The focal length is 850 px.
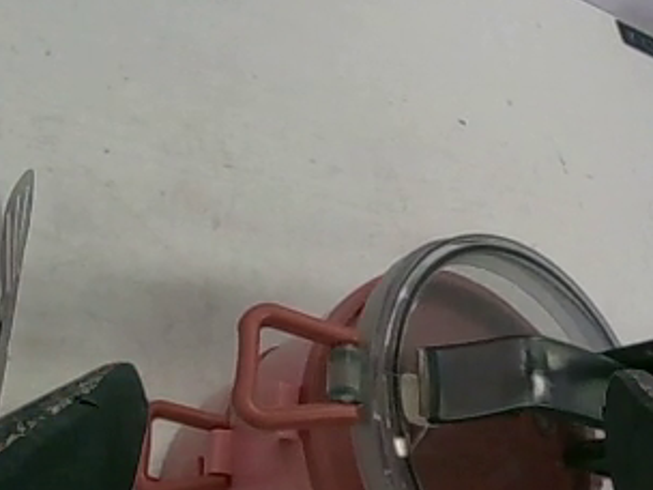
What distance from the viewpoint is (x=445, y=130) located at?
637 mm

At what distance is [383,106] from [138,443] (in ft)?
1.580

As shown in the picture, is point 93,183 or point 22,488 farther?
point 93,183

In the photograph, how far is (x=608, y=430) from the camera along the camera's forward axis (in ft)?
0.463

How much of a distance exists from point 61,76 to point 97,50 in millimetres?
32

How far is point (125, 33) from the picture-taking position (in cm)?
51.2

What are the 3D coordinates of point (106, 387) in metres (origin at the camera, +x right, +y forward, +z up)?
(-0.035, 0.138, -0.023)

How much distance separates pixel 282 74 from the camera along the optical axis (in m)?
0.568

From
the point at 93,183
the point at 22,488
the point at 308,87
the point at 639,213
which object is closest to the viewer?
the point at 22,488

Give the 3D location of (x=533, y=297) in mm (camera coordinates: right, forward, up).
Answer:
(81, 321, -21)

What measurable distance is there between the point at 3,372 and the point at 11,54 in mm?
177

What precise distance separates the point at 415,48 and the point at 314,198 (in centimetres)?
19.6

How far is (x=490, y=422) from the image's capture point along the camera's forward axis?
0.891 ft

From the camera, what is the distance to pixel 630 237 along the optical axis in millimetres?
713

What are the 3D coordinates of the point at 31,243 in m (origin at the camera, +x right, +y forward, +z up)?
(-0.141, 0.418, 0.000)

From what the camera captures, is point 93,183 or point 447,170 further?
point 447,170

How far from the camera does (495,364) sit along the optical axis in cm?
24.3

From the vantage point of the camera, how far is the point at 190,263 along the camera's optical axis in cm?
46.2

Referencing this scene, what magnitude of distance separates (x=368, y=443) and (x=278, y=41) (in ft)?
1.283

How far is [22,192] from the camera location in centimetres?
40.6

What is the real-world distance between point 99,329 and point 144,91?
15.4 centimetres

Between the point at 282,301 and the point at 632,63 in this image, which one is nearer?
the point at 282,301

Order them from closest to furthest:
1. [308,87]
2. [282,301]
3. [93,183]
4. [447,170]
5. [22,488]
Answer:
[22,488]
[93,183]
[282,301]
[308,87]
[447,170]
